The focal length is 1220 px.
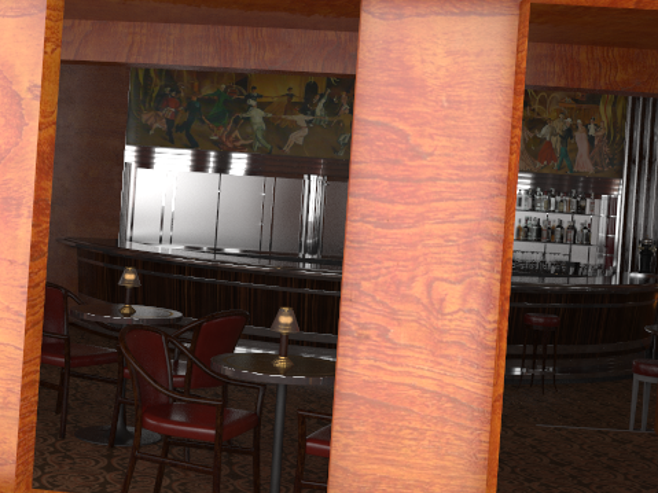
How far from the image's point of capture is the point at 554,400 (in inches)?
471

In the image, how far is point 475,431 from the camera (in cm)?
336

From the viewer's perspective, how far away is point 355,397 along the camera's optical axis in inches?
132

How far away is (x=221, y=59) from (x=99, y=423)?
102 inches

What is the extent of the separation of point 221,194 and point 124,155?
1340 millimetres

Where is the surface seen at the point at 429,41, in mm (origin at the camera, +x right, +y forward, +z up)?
(269, 3300, 552)

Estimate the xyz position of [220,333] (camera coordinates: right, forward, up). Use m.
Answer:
(-0.58, 6.50, -0.46)

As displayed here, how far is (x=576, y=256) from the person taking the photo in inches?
629

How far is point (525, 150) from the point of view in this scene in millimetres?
15597

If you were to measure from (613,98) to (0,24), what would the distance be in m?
13.2

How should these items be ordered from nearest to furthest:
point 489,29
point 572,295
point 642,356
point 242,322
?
point 489,29, point 242,322, point 572,295, point 642,356

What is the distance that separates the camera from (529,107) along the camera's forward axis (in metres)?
15.6

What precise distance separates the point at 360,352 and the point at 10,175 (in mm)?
1099

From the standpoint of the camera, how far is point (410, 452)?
336 centimetres

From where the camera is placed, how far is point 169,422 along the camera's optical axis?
209 inches

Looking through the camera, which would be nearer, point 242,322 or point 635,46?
point 635,46

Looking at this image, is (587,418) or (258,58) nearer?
(258,58)

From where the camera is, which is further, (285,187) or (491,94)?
(285,187)

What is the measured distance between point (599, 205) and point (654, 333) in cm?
642

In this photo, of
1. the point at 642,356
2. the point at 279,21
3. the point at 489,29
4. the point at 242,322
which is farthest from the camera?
the point at 642,356

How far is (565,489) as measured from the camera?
6654mm

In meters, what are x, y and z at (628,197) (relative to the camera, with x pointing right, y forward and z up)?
(3.73, 15.69, 0.63)

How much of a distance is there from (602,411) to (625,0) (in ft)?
29.0
